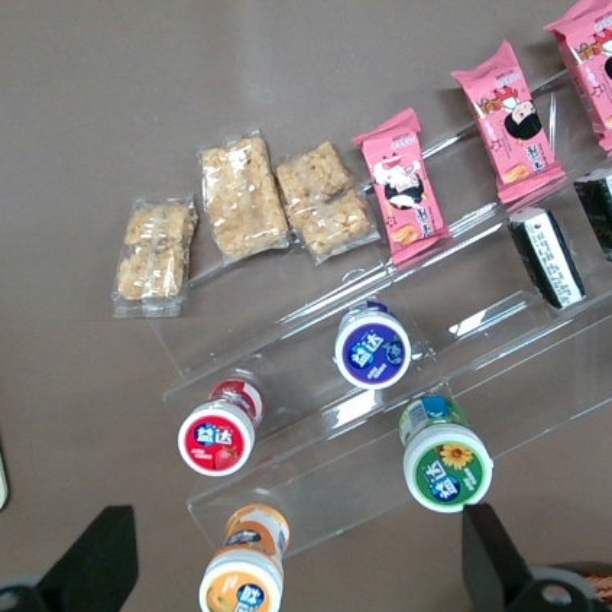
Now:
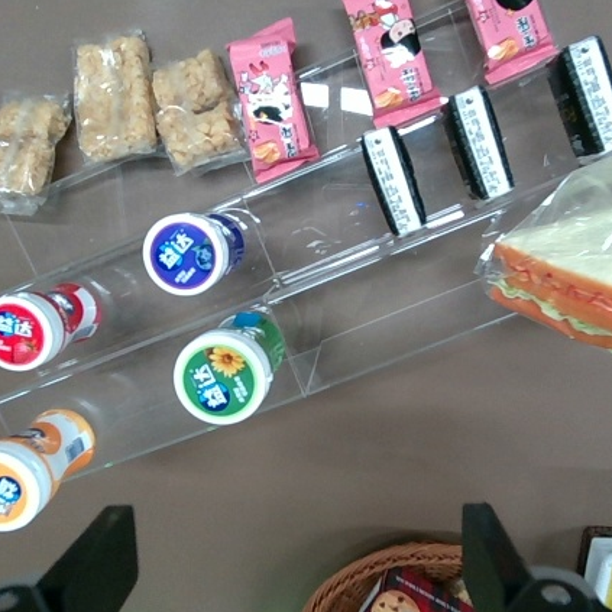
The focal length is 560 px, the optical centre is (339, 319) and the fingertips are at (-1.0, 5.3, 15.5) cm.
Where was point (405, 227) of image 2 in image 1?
[567, 301]
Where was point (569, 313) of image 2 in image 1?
out of view
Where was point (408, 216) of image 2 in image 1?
[570, 290]
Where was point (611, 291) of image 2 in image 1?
out of view
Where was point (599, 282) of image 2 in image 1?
out of view
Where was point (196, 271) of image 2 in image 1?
[386, 366]
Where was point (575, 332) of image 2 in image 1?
out of view
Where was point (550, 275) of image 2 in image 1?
out of view
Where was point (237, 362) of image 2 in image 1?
[466, 455]
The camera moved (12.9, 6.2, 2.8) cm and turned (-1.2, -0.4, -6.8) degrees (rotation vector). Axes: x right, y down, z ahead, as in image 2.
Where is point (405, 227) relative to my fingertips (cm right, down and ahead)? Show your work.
Same point in image 1: (567, 301)
Lens distortion: small
With the camera's turn undone = (567, 301) rotated by (1.2, 0.4, 6.8) degrees = (573, 317)
Disparity in x = 573 - 405 = 168 px
Pixels from centre = 573 - 339 = 234 px
Depth = (focal length * move right - pixels from centre * move ahead) / disparity = (560 * 12.9 - 234 * 2.8) / 168 = (7224 - 655.2) / 168 = 6568.8 / 168 = 39.1 cm
Right of the camera = (x - centre x) * depth / focal length = (405 - 339) * 39.1 / 560 = 4.6 cm
Down from the camera = (y - centre y) * depth / focal length = (227 - 319) * 39.1 / 560 = -6.4 cm
From the fingertips = (right, down, depth) - fingertips = (4.6, -6.4, 39.1) - (-1.0, 5.3, 15.5) = (5.6, -11.7, 23.6) cm
If I closed now, would that point be between the fingertips? no
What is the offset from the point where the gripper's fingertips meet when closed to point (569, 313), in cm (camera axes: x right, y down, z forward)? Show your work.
Same point in image 1: out of view, so can't triangulate
Depth by eye: about 31.6 cm
Right of the camera = (x - centre x) * depth / focal length = (569 - 339) * 31.6 / 560 = 13.0 cm
Down from the camera = (y - centre y) * depth / focal length = (313 - 319) * 31.6 / 560 = -0.3 cm
From the fingertips = (right, down, depth) - fingertips = (13.0, -0.3, 31.6) - (-1.0, 5.3, 15.5) = (14.0, -5.6, 16.1) cm
If I closed now, would that point be between the fingertips? no
